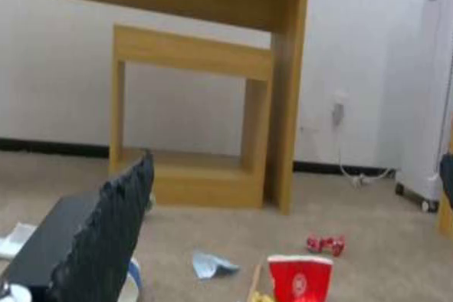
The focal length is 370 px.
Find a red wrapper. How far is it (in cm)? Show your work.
Pixel: (301, 278)
Edge pixels: (274, 287), (328, 287)
Size in pixels = 328 - 274 = 54 px
Actual size ≈ 13.6 cm
Distance = focal length · actual size / size in pixels = 370 · 13.6 / 54 = 93.2 cm
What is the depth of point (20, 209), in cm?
119.4
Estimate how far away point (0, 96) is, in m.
1.726
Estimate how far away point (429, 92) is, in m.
1.817
